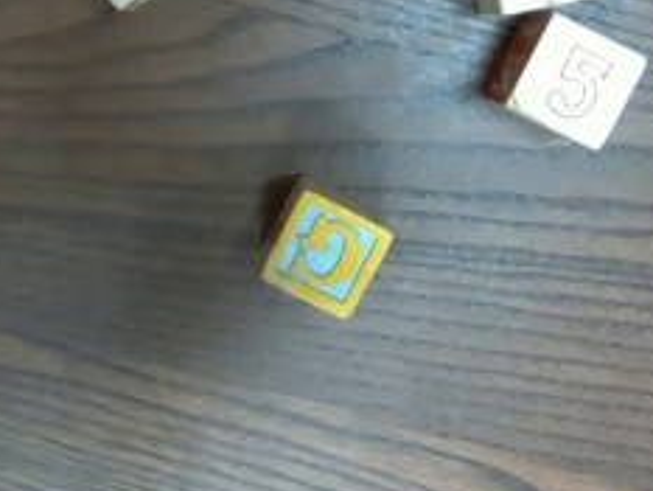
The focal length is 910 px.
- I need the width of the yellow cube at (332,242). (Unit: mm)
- approximately 31 mm
